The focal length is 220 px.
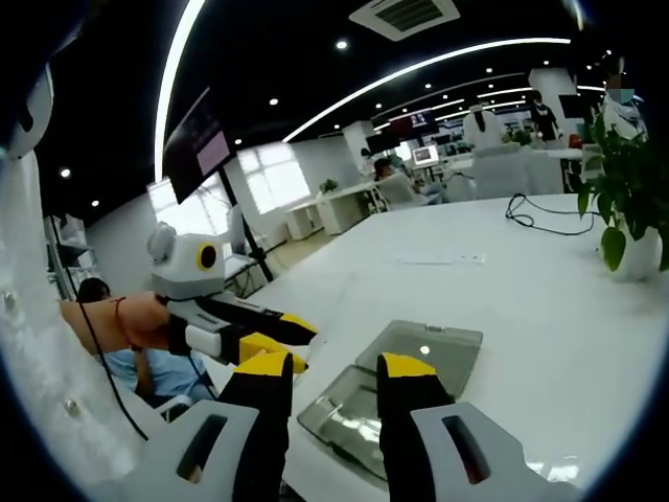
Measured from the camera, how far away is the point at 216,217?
445.0cm

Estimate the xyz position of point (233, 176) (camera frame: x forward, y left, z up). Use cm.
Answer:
(468.6, 244.9, 192.3)

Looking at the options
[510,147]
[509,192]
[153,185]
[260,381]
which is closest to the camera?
[260,381]

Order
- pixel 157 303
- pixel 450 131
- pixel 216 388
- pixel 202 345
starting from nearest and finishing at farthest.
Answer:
pixel 202 345 → pixel 157 303 → pixel 216 388 → pixel 450 131

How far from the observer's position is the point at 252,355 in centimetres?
13.4

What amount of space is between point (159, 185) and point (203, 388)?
5.00 m

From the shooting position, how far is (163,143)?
2373mm

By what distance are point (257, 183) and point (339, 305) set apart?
207.47 inches

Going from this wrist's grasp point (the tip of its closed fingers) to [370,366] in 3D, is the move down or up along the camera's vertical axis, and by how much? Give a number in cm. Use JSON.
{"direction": "down", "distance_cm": 9.8}

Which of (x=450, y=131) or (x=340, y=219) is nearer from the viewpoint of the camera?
(x=340, y=219)

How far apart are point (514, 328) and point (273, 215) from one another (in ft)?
18.03

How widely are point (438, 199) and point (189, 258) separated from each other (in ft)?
7.28

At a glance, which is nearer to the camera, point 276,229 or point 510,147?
point 510,147

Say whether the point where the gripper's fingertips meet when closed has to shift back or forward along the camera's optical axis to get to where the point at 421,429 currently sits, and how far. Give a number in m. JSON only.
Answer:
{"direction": "back", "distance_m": 0.078}

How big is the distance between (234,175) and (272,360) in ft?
18.27

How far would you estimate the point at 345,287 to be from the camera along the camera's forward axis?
2.015 ft

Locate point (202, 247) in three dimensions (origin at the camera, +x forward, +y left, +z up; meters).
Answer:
(0.184, 0.127, 0.008)

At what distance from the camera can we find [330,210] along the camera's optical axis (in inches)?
162.80

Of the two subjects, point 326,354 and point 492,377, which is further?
point 326,354

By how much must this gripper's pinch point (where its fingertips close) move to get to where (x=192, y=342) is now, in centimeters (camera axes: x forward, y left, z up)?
(1.2, 11.5, -0.6)

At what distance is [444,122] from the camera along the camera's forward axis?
17.001 ft

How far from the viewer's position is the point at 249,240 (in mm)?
1012

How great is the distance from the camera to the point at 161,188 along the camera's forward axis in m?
3.67

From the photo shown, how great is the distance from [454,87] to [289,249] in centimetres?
576.8

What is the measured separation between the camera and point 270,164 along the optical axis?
5273 mm

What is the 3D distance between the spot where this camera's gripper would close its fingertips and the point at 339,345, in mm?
297

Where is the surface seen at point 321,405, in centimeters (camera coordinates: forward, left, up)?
(24.5, 1.8, -19.8)
